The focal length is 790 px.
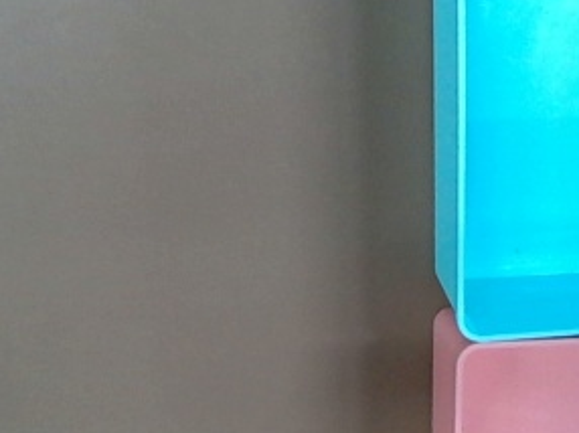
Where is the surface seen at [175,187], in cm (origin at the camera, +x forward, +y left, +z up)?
(54.7, 8.0, 2.0)

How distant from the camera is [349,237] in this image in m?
0.560

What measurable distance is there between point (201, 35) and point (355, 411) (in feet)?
0.967

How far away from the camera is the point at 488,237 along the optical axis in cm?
56.7

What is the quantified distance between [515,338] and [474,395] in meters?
0.123

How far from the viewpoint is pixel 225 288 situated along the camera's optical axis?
1.845ft

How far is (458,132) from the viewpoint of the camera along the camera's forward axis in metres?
0.457

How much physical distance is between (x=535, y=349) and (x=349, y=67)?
24.7 centimetres

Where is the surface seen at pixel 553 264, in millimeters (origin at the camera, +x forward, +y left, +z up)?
(572, -189, -35)

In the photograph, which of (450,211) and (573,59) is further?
(573,59)

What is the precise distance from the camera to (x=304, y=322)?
1.871ft

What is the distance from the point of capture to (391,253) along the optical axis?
564 millimetres

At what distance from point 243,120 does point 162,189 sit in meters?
0.074

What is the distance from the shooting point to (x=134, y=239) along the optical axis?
1.812 ft

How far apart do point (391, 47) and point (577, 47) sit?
0.127m

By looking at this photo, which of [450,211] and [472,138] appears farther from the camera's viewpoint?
[472,138]

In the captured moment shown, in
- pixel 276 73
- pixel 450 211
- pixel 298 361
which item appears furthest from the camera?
pixel 298 361

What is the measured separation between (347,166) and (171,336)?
0.580 feet

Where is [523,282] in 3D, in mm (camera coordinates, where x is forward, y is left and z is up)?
(564, -165, -47)

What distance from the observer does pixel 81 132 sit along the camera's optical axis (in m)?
0.536

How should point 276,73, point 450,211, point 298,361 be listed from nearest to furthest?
1. point 450,211
2. point 276,73
3. point 298,361

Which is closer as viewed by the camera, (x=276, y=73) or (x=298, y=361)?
(x=276, y=73)

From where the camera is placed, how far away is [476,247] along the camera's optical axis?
22.34 inches
